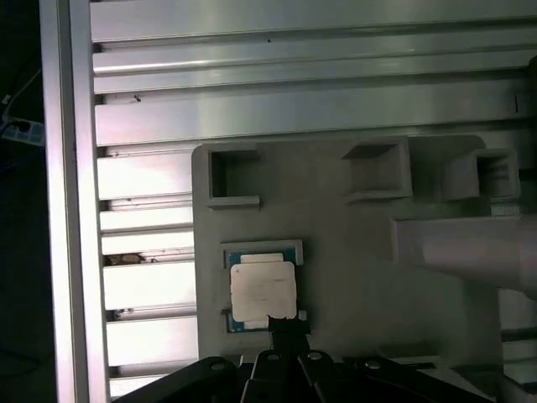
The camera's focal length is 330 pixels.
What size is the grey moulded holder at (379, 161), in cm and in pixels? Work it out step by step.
Physical size ≈ 3.7 cm
Opposite edges: (374, 139), (379, 199)
Size in the image = sqrt((379 - 374)^2 + (199 - 139)^2) = 60 px
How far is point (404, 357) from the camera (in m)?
0.224
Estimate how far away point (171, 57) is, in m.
0.249
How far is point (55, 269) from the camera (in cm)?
23.7
